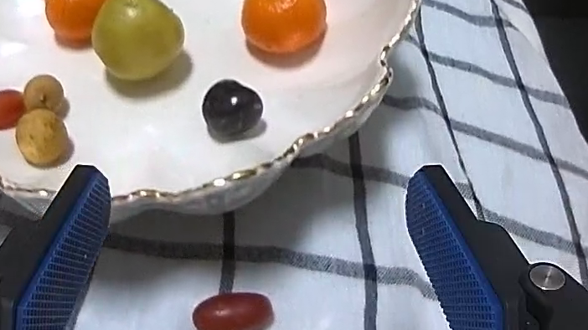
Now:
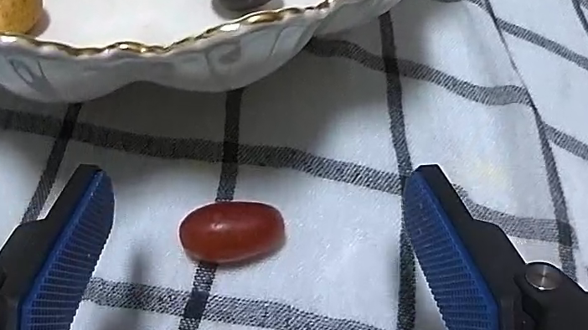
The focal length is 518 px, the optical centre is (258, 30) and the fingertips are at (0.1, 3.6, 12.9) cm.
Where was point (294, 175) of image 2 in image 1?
[280, 268]
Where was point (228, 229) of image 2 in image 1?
[229, 313]
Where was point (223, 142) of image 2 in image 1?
[223, 244]
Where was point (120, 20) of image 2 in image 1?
[132, 146]
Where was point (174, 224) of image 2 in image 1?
[188, 311]
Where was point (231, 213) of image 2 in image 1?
[231, 301]
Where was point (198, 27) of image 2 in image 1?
[197, 165]
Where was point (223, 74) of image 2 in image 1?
[219, 205]
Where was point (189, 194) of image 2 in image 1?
[198, 288]
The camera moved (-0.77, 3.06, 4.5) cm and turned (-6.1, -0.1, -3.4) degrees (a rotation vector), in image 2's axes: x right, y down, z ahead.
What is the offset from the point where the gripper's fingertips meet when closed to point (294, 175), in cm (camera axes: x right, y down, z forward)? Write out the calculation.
In image 1: (280, 268)
Lens distortion: too large to triangulate
Depth by eye ≈ 16.3 cm
Right of the camera = (x - centre x) * depth / focal length = (294 - 258) * 16.3 / 518 = 1.1 cm
Down from the camera = (y - centre y) * depth / focal length = (175 - 30) * 16.3 / 518 = 4.6 cm
Offset = (right, down, depth) - fingertips = (1.1, 4.6, 16.3) - (0.1, 3.6, 12.9) = (1.0, 1.0, 3.4) cm
Is that point where the fingertips would close? no
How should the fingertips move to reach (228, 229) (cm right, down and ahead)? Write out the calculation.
In image 1: (229, 313)
Lens distortion: too large to triangulate
Depth by eye ≈ 13.7 cm
Right of the camera ≈ -0.9 cm
Down from the camera ≈ 5.5 cm
Offset = (right, down, depth) - fingertips = (-0.9, 5.5, 13.7) - (0.1, 3.6, 12.9) = (-1.0, 1.9, 0.8) cm
Is that point where the fingertips would close? no
